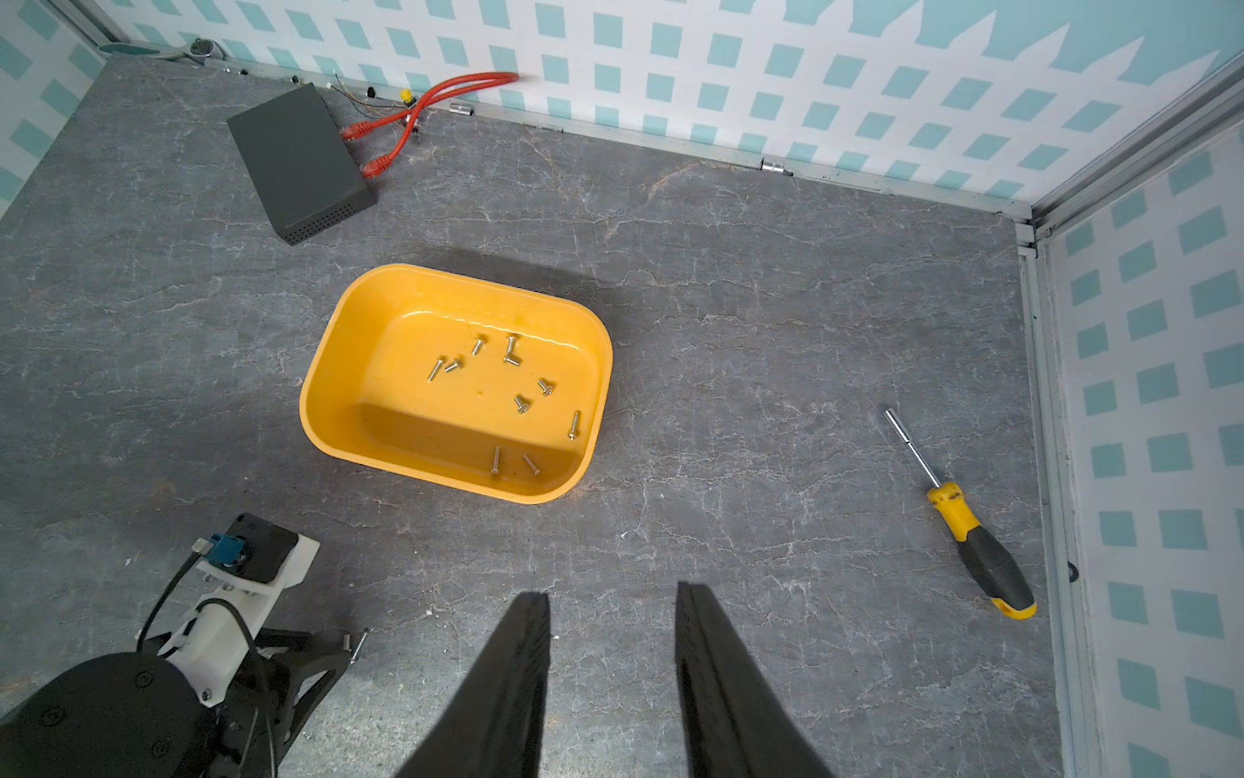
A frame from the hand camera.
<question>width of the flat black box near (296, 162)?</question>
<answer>Roughly 0.102m</answer>
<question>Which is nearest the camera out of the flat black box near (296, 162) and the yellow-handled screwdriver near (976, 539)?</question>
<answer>The yellow-handled screwdriver</answer>
